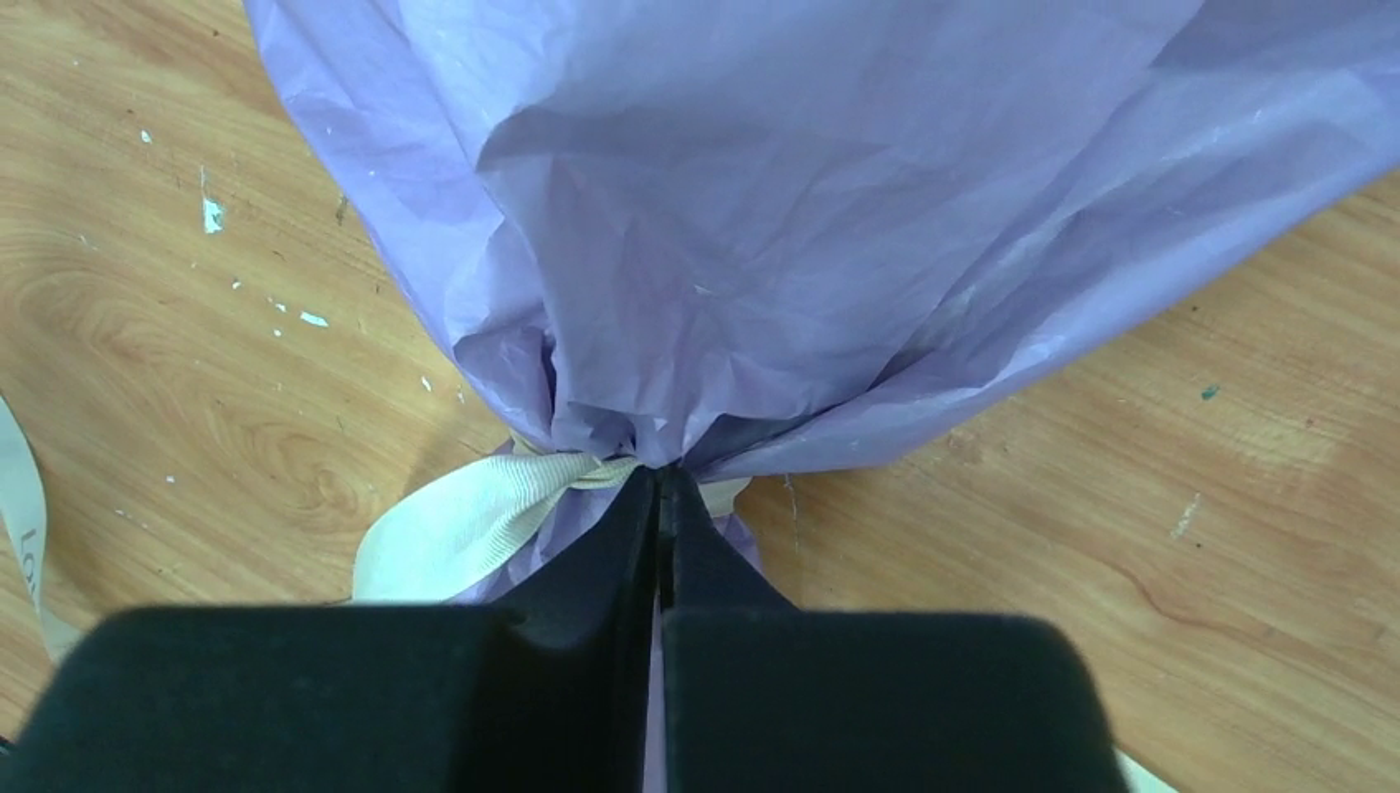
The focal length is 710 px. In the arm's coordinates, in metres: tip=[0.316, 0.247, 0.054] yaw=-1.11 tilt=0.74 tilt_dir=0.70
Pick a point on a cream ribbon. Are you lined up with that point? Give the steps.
Cream ribbon: pixel (459, 527)
Spot straight below the gripper: (698, 450)
Error right in the picture ≈ -0.047 m
Error up in the picture ≈ -0.011 m
Picture right, in the arm's axes = (cos(yaw), sin(yaw)) = (cos(-1.11), sin(-1.11)) = (0.445, -0.896)
Picture up, in the arm's axes = (-sin(yaw), cos(yaw)) = (0.896, 0.445)
Move = error right × picture right + error up × picture up = -0.047 × (0.445, -0.896) + (-0.011) × (0.896, 0.445) = (-0.031, 0.037) m
Target = tip + move = (0.316, 0.247) + (-0.031, 0.037) = (0.285, 0.284) m
Length of the move = √((-0.031)² + 0.037²) = 0.048 m
Lined up (within 0.02 m)? 0.048 ≥ 0.02, so no
